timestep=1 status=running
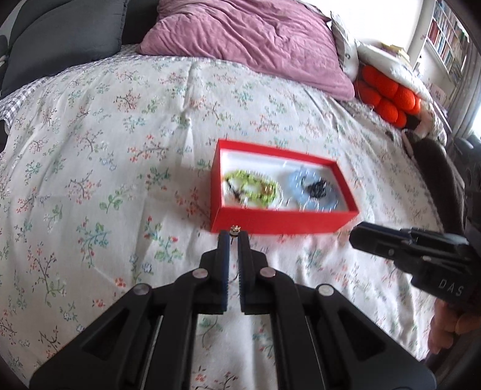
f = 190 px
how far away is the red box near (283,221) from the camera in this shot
193 mm

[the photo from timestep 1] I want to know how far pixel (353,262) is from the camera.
218 mm

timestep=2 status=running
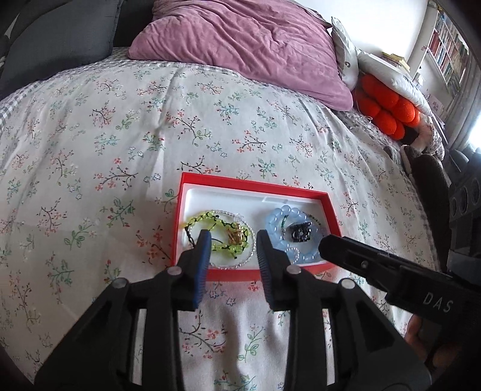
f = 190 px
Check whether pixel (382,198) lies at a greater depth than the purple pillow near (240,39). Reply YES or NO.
NO

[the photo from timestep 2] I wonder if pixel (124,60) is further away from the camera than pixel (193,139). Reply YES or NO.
YES

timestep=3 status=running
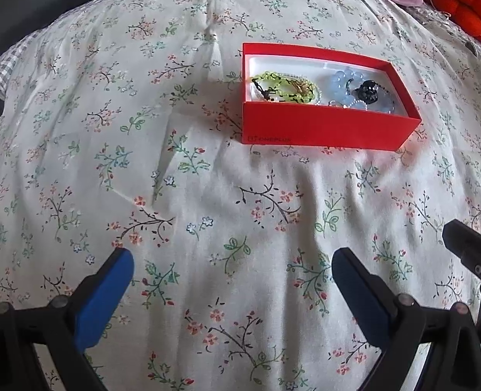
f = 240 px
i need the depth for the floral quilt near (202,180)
204 mm

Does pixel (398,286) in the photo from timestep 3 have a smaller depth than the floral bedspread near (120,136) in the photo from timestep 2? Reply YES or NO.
YES

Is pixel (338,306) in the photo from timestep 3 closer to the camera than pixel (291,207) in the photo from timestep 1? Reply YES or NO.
YES

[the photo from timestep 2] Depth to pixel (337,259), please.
106 mm

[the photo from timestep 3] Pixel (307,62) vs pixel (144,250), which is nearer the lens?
Pixel (144,250)

